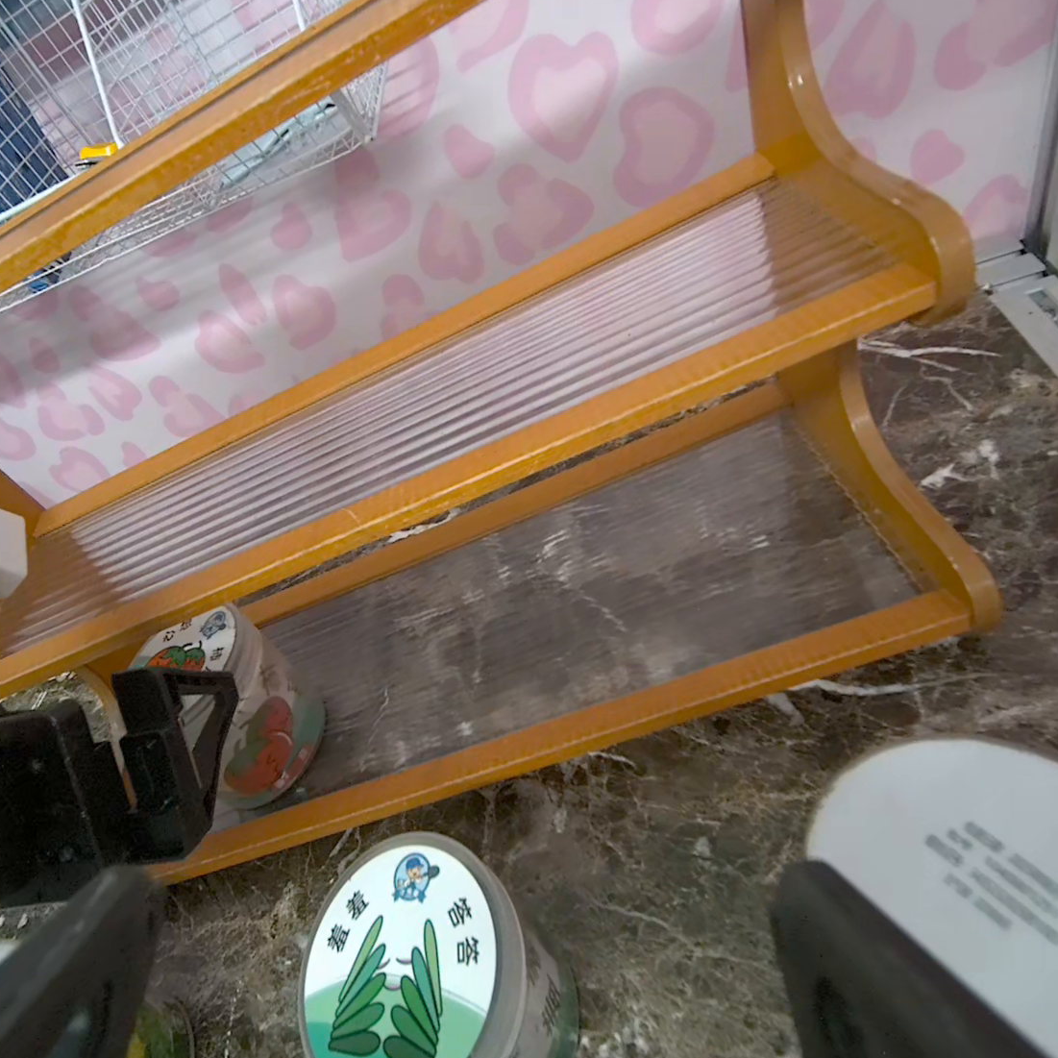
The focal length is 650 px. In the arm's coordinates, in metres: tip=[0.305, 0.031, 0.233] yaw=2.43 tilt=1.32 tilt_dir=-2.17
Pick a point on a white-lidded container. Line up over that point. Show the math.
White-lidded container: pixel (1020, 915)
Spot straight below the gripper: below the picture
Error right in the picture ≈ 0.100 m
Error up in the picture ≈ 0.026 m
Picture right, in the arm's axes = (cos(yaw), sin(yaw)) = (cos(2.43), sin(2.43)) = (-0.757, 0.653)
Picture up, in the arm's axes = (-sin(yaw), cos(yaw)) = (-0.653, -0.757)
Move = error right * picture right + error up * picture up = 0.100 * (-0.757, 0.653) + 0.026 * (-0.653, -0.757) = (-0.093, 0.046) m
Target = tip + move = (0.305, 0.031) + (-0.093, 0.046) = (0.212, 0.077) m
Distance to move = sqrt((-0.093)^2 + 0.046^2) = 0.104 m
Lined up to begin with (within 0.02 m)? 0.104 >= 0.02, so no
